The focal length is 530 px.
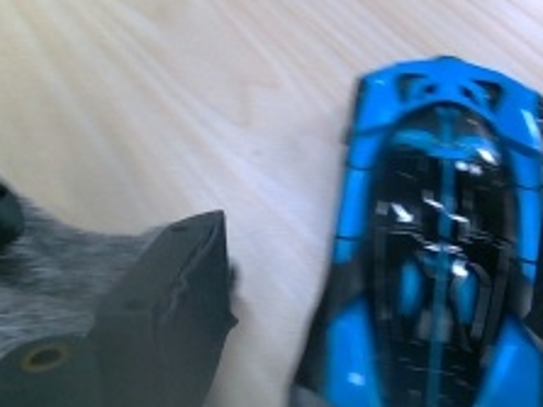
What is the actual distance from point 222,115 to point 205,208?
0.144 ft

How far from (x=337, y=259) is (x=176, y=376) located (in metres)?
0.085

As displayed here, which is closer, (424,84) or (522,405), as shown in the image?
(522,405)

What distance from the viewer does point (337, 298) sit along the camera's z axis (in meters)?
0.140

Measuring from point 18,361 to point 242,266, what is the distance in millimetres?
117

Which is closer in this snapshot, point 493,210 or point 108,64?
point 493,210

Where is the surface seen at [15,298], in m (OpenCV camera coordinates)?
(-0.066, 0.025, 0.146)

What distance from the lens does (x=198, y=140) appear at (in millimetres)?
213

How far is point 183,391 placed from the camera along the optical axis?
7.1cm

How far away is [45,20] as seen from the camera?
26.7cm

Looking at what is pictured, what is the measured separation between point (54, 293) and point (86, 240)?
0.021 m

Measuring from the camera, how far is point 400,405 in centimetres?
12.3

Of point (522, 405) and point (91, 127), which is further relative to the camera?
point (91, 127)

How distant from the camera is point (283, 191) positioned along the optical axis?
0.637ft

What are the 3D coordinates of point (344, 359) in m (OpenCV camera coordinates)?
(0.018, 0.039, 0.130)

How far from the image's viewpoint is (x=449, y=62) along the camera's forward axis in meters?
0.193

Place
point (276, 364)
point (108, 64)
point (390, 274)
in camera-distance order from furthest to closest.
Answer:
point (108, 64), point (276, 364), point (390, 274)

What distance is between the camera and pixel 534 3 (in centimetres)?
23.0

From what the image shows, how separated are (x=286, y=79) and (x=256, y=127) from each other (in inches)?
1.11

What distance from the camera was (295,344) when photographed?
16.3cm

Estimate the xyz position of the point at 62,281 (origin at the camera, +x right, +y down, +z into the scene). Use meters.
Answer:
(-0.057, 0.022, 0.154)

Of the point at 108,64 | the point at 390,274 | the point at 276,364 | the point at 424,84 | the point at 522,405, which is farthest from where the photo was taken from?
the point at 108,64

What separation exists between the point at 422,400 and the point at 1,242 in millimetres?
117
